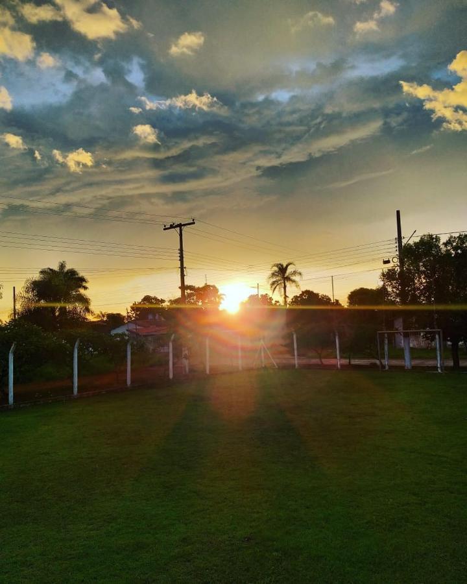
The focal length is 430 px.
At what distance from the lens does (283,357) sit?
144ft

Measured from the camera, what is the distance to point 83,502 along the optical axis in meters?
6.05

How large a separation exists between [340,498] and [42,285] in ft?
135

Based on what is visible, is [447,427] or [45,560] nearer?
[45,560]

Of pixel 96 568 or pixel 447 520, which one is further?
pixel 447 520

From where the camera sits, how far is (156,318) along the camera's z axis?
237 feet

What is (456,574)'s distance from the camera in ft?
13.3

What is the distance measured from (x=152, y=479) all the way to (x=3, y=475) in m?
2.64

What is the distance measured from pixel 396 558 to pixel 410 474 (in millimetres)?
2682

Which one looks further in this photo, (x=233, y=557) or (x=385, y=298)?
(x=385, y=298)

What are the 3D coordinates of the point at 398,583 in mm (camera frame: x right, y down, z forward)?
(1509, 2666, 3943)

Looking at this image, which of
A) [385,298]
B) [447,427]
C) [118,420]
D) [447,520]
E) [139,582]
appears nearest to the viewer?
[139,582]

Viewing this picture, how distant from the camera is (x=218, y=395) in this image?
16453 mm

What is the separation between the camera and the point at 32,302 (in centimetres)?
4091

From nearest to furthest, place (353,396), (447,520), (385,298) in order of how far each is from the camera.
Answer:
(447,520)
(353,396)
(385,298)

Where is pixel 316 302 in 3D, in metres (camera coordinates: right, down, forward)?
(11.26, 1.46, 58.75)

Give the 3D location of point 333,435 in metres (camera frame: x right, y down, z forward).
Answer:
(2.20, 3.16, 9.54)

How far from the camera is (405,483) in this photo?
636 centimetres

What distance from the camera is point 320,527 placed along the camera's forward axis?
5031mm

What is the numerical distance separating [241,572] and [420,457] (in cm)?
474

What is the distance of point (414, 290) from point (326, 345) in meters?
8.06

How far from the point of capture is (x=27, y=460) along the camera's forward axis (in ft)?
27.0

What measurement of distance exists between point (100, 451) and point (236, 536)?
15.4 feet
